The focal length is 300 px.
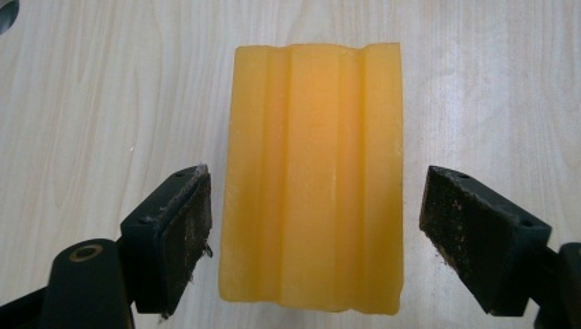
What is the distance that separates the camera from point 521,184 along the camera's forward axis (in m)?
0.188

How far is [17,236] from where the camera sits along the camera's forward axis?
22.2cm

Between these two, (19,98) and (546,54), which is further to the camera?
(19,98)

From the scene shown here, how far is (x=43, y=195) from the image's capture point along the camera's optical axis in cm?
22.4

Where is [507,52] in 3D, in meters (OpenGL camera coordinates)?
(0.147, 0.076, -0.199)

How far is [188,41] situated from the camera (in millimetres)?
229

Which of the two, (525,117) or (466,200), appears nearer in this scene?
(466,200)

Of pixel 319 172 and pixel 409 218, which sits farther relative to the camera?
pixel 409 218

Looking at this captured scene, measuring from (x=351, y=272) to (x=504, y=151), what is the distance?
150mm

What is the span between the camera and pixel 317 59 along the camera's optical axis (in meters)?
0.121

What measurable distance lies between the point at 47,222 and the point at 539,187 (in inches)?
13.48

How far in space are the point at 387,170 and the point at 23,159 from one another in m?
0.272

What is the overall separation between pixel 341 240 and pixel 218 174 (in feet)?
0.406

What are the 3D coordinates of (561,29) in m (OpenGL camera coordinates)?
(0.180, 0.090, -0.198)

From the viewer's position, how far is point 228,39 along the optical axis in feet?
0.738

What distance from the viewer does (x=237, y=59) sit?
125mm

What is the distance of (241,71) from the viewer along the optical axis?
0.408 feet

